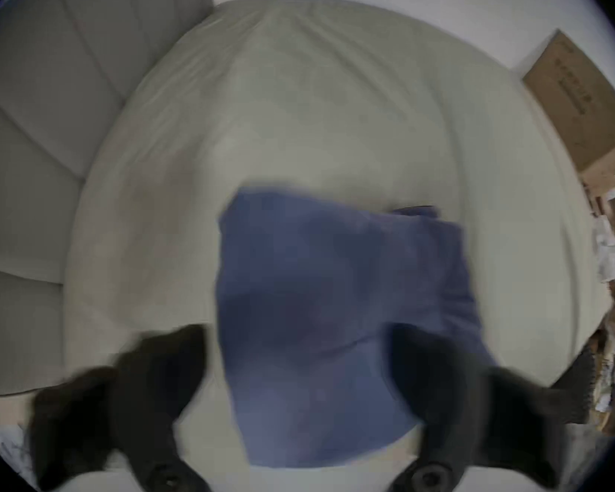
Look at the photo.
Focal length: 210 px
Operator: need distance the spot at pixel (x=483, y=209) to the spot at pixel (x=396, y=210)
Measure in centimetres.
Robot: Estimated: 13 cm.
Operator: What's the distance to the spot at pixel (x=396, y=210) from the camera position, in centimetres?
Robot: 20 cm from the camera.
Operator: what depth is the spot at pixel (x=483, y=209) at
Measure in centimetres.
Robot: It's 20 cm away.
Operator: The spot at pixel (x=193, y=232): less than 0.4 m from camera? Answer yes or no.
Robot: yes
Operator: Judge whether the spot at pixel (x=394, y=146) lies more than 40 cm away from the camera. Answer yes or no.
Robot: no
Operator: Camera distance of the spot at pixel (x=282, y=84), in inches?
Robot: Approximately 9 in.
